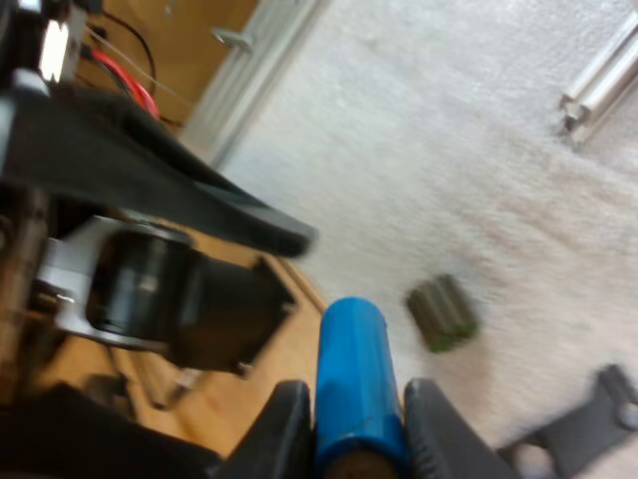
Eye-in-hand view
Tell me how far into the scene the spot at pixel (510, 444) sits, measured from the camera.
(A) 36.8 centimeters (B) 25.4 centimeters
A
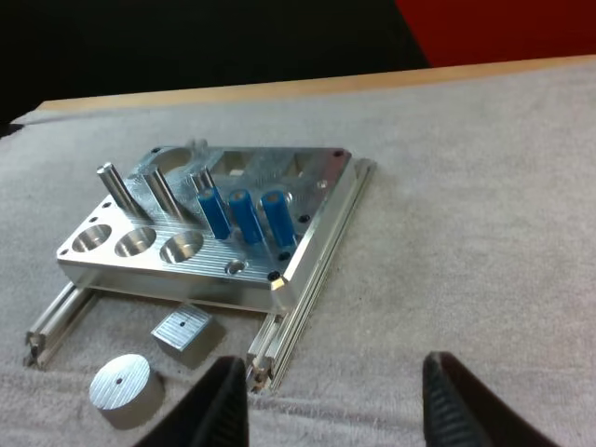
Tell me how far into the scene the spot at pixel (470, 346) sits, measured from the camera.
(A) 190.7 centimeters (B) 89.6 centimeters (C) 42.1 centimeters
C
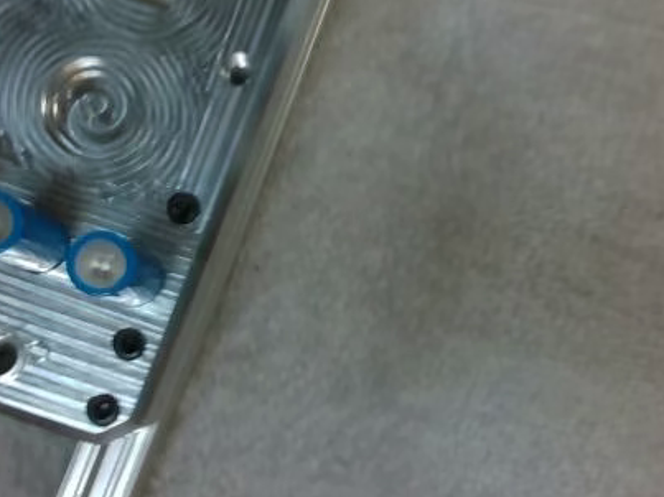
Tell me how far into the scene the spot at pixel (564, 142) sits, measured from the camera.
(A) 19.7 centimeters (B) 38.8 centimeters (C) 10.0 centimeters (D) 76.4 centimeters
B
